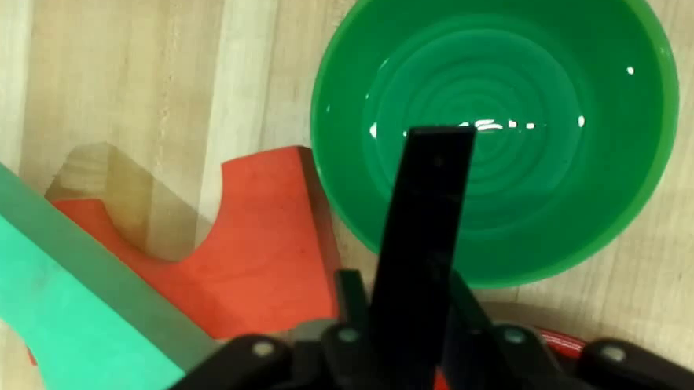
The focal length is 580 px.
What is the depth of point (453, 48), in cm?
23.5
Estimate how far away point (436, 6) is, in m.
0.216
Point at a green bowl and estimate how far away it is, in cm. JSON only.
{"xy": [493, 199], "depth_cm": 24.2}
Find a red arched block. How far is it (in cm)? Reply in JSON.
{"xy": [256, 254], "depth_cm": 24.2}
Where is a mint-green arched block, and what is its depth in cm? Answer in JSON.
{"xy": [20, 270], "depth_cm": 22.7}
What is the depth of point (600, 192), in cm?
20.7
